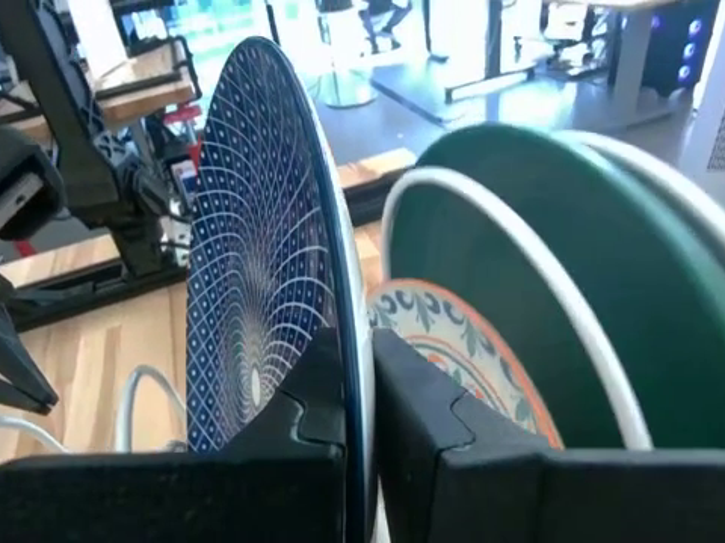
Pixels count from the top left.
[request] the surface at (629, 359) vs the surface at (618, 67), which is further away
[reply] the surface at (618, 67)
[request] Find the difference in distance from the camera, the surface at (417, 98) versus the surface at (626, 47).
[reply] about 1.03 m
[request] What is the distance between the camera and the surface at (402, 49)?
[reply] about 4.15 m
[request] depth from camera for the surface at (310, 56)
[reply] about 3.86 m
